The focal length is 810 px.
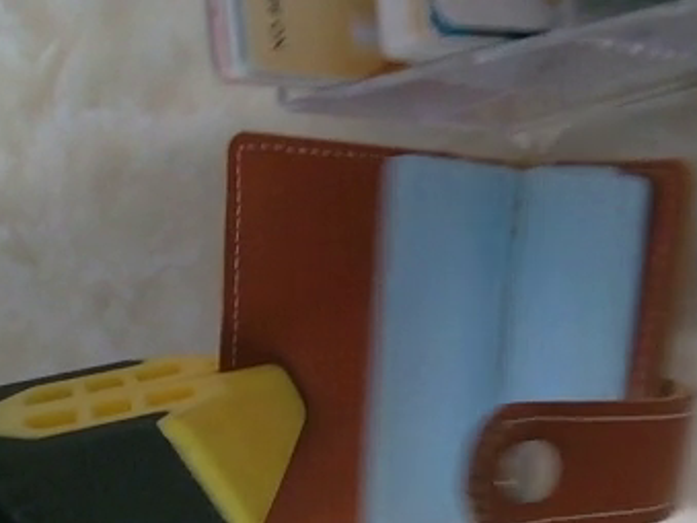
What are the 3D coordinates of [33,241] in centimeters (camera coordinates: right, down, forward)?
(-13.7, -0.7, 38.1)

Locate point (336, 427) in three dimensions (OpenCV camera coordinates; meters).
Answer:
(-0.003, 0.041, 0.200)

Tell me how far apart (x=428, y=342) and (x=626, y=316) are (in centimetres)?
4.6

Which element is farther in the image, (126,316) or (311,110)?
(126,316)

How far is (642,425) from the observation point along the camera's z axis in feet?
0.472

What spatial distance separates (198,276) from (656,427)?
200mm

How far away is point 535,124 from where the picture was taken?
217 mm

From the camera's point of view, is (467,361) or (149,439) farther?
(467,361)

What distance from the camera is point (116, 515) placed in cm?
16.3

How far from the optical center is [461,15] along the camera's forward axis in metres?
0.160

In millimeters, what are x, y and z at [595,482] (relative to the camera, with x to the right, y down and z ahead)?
(45, 41, 142)

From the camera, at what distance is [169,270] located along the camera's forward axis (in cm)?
31.9

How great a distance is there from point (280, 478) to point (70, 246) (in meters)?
0.211

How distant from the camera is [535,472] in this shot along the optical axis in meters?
0.138

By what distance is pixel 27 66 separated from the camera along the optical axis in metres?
0.380

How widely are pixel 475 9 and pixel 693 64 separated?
59 mm

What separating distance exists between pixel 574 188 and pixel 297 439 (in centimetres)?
8.9

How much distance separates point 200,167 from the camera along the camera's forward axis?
306 mm

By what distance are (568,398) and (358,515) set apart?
6.4 centimetres

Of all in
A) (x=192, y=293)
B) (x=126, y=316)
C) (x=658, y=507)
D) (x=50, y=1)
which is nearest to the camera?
(x=658, y=507)

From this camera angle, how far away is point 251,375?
187mm

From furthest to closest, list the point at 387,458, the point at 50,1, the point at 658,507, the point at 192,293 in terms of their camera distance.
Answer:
the point at 50,1, the point at 192,293, the point at 387,458, the point at 658,507

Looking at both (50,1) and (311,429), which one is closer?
(311,429)
